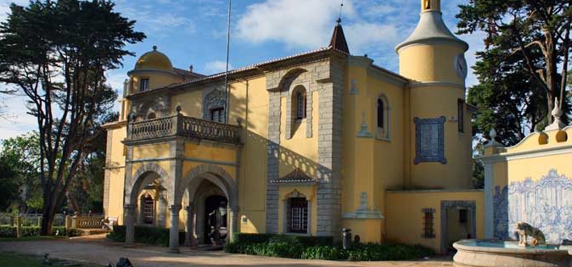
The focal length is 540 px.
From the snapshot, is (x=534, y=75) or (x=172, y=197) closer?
(x=172, y=197)

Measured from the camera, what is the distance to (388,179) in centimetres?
2206

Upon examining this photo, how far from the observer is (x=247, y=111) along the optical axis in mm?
23362

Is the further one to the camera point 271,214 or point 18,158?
point 18,158

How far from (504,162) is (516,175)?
2.32 feet

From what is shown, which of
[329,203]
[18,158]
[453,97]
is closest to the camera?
[329,203]

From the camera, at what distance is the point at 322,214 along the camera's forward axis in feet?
65.2

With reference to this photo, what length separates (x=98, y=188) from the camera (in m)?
49.0

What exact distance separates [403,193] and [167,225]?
11.1 m

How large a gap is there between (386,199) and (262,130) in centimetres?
582

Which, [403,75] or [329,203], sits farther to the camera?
[403,75]

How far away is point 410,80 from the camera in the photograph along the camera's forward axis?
23709mm

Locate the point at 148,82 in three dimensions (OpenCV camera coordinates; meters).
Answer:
(-8.01, -2.96, 31.35)

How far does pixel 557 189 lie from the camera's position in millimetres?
16473

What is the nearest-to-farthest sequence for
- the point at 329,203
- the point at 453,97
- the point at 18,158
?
the point at 329,203, the point at 453,97, the point at 18,158

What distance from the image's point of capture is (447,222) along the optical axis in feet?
73.8

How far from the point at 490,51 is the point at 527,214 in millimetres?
11238

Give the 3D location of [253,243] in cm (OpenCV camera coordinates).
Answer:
(-125, 420, 2054)

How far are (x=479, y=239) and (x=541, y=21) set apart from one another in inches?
434

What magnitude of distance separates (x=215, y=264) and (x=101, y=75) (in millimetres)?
17877

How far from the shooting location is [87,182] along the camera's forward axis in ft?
161

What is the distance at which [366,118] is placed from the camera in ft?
67.3

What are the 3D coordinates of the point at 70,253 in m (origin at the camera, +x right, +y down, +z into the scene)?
(-7.91, 4.40, 19.81)
